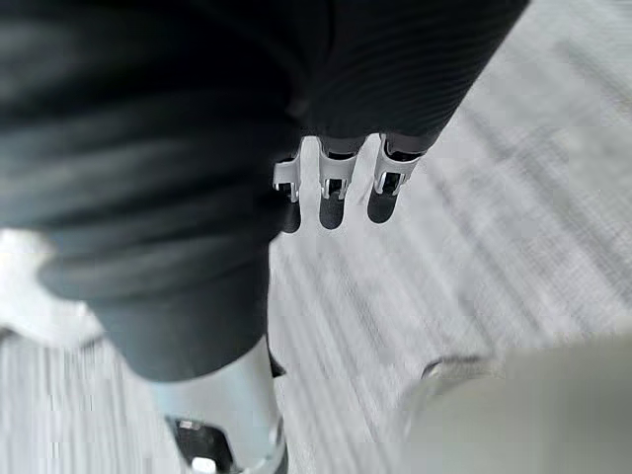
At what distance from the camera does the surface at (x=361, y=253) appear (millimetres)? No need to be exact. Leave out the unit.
657
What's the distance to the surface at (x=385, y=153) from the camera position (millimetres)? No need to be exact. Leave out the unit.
134
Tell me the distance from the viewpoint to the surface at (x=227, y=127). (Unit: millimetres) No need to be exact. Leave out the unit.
48
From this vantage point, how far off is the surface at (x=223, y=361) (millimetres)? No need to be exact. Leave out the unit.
63
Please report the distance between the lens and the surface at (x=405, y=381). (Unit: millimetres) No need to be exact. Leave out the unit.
555
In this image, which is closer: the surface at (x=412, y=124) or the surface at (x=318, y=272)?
surface at (x=412, y=124)
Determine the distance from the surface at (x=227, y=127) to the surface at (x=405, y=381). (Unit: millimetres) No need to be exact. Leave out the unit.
605
